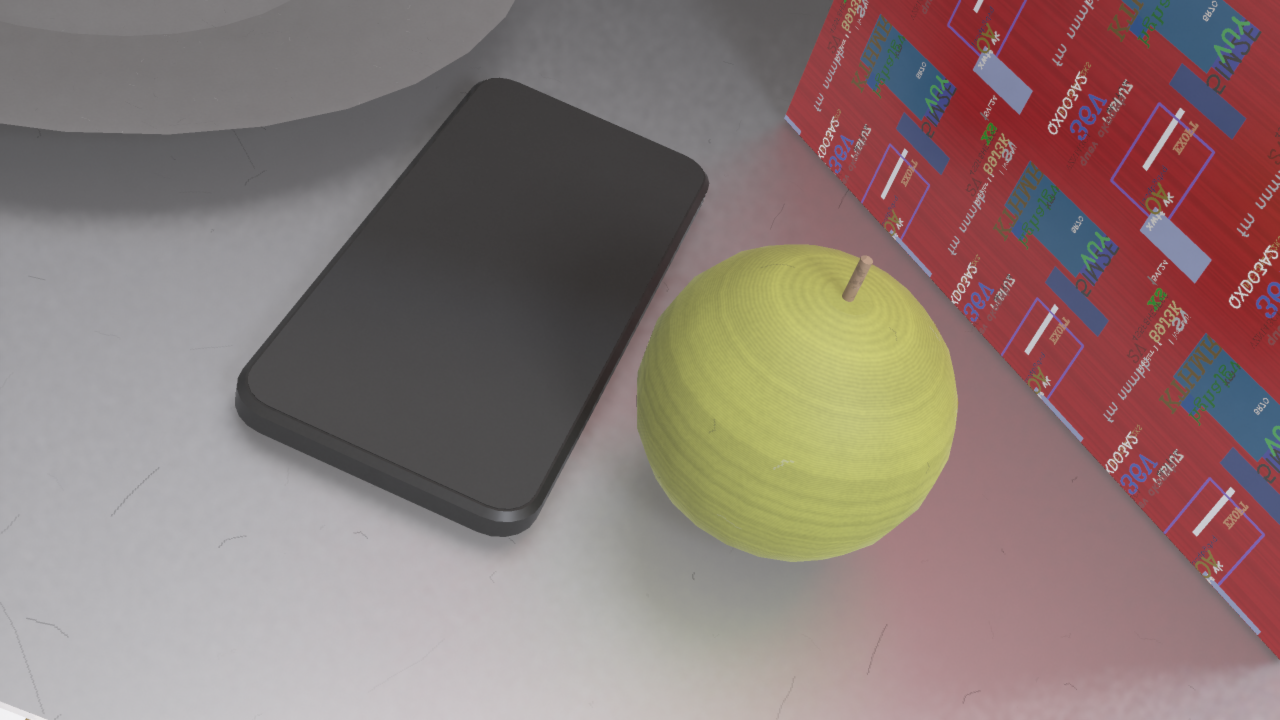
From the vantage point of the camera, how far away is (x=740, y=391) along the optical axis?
29.1 cm

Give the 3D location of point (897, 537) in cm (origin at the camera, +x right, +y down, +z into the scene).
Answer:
(5.8, 4.0, 34.5)

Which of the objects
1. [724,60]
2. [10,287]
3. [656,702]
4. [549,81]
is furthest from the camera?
[724,60]

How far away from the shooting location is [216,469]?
307 millimetres

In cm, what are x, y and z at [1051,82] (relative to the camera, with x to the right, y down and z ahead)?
(9.8, -6.6, 36.6)

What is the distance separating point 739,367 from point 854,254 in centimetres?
13.1

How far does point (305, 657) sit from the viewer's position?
283mm

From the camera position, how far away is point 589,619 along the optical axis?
12.07 inches

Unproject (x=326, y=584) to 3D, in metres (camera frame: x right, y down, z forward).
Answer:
(-0.060, 0.043, 0.296)

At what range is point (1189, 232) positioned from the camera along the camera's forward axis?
344mm

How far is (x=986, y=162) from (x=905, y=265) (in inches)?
1.58

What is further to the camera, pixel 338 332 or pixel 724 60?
pixel 724 60

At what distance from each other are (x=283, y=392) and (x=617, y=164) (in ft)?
0.400

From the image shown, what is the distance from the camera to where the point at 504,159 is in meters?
0.388

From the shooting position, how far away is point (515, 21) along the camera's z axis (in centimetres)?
44.7

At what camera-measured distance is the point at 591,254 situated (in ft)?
1.218

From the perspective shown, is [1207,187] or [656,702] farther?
[1207,187]

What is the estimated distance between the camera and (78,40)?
379 mm

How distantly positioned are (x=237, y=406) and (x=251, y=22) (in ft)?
0.438

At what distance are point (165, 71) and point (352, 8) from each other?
61 mm

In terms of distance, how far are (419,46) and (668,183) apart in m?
0.074

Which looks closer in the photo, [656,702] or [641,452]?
[656,702]

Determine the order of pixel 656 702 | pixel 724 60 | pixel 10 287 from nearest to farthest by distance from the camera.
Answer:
pixel 656 702
pixel 10 287
pixel 724 60
